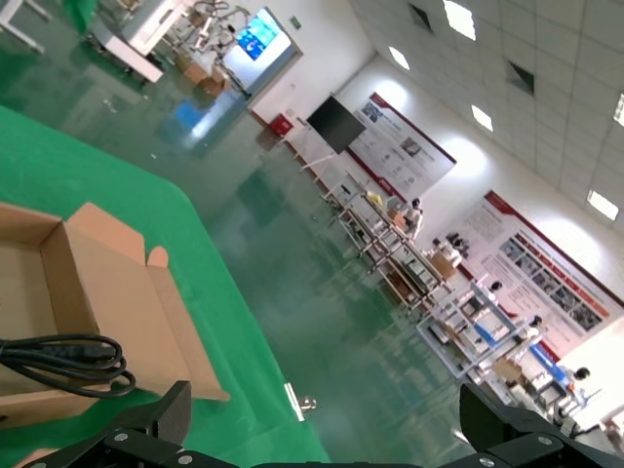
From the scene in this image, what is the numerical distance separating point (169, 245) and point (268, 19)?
24.204 ft

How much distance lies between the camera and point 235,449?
19.90 inches

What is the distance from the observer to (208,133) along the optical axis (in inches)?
182.63

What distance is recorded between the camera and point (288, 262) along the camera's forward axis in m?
3.435

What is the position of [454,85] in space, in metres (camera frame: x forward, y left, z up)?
(5.628, -2.089, 2.230)

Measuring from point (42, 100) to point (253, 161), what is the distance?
282.0 cm

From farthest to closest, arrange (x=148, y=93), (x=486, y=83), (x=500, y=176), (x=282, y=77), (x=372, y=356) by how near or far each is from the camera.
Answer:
1. (x=282, y=77)
2. (x=500, y=176)
3. (x=486, y=83)
4. (x=148, y=93)
5. (x=372, y=356)

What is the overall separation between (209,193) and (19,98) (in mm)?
1434

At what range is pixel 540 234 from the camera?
480.5cm

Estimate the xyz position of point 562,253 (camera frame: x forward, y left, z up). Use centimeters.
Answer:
(460.1, -301.7, -22.3)

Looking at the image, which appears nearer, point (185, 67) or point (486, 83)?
point (486, 83)

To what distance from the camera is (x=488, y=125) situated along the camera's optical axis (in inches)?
217.86

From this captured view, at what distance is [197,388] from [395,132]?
251.00 inches

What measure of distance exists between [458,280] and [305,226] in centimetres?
210.1

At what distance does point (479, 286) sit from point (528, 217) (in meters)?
1.282

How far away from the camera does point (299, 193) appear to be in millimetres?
5608

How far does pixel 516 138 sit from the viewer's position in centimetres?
516.8

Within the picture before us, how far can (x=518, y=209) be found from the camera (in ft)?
16.629

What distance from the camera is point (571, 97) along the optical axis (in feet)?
12.819

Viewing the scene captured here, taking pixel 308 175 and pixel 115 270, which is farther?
pixel 308 175

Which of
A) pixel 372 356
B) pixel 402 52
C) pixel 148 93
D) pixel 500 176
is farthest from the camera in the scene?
pixel 402 52

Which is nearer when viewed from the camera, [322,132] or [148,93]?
[148,93]

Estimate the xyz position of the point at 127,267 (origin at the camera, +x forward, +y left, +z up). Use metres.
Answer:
(0.585, 0.287, -0.049)
